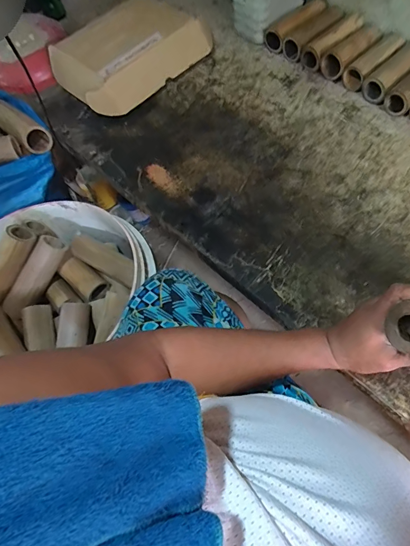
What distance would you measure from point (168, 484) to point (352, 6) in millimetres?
1017

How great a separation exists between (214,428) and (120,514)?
160 mm

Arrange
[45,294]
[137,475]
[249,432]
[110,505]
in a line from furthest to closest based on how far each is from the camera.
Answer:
1. [45,294]
2. [249,432]
3. [137,475]
4. [110,505]

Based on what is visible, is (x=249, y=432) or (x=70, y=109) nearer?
(x=249, y=432)

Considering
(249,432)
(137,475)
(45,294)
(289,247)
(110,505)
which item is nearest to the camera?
(110,505)

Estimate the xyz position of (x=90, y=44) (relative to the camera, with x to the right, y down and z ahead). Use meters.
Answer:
(-0.242, -0.497, 0.797)

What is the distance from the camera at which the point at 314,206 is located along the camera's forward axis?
2.025ft

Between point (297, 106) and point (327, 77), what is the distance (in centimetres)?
11.7

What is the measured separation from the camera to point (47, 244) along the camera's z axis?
29.70 inches

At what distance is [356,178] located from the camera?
2.072 ft

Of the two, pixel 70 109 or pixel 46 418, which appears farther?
pixel 70 109

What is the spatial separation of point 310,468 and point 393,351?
170 mm

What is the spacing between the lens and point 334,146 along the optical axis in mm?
674

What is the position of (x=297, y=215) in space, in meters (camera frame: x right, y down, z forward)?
(0.169, -0.103, 0.615)

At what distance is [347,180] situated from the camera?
24.86 inches

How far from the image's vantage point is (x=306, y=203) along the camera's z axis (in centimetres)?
62.4

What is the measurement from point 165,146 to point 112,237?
9.53 inches

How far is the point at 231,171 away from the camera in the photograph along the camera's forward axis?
68.5 cm

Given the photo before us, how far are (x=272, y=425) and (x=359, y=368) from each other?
0.14 meters

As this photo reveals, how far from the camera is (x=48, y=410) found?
0.21 metres

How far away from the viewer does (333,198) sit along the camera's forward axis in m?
0.62

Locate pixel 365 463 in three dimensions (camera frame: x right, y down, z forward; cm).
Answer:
(14.2, 16.9, 29.7)

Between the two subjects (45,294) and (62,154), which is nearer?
(45,294)
